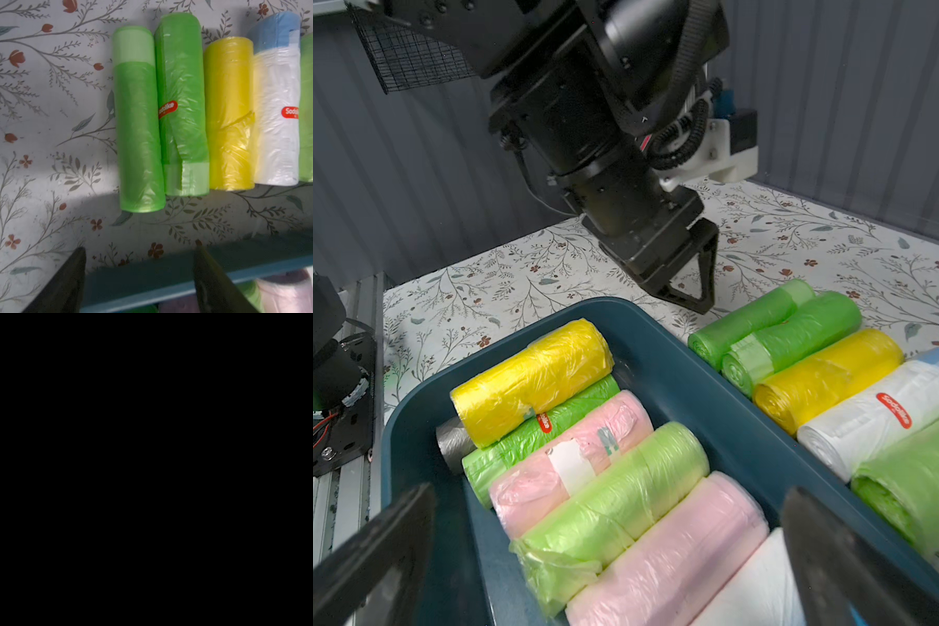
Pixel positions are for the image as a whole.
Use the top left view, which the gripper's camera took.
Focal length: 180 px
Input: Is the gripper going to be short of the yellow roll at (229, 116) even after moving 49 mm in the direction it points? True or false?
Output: true
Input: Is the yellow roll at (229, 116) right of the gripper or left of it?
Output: right
